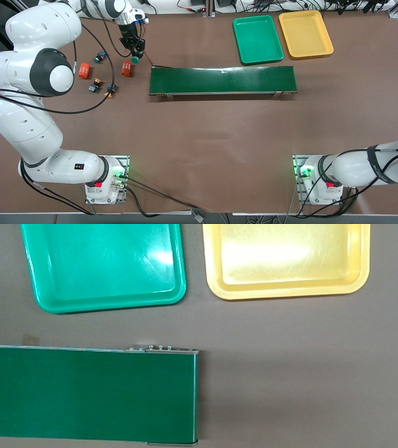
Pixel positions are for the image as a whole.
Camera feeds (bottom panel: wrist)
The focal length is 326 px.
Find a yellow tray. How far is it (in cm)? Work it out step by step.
Position in the image: (284, 227)
Opposite edges: (203, 230), (369, 230)
Apparent size = 369 - 203 = 166 px
Real size ≈ 26.6 cm
Distance = focal length × real size / apparent size = 326 × 26.6 / 166 = 52.2 cm
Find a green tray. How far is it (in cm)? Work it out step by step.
Position in the image: (100, 232)
Opposite edges: (22, 238), (179, 224)
Apparent size = √((179 - 22)² + (238 - 224)²) = 158 px
Real size ≈ 25.2 cm
Distance = focal length × real size / apparent size = 326 × 25.2 / 158 = 52.0 cm
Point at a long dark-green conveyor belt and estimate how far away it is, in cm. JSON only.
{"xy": [85, 391], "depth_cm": 51.4}
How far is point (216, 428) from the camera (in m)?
0.597
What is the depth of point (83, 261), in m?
0.543
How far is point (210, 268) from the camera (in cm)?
52.9
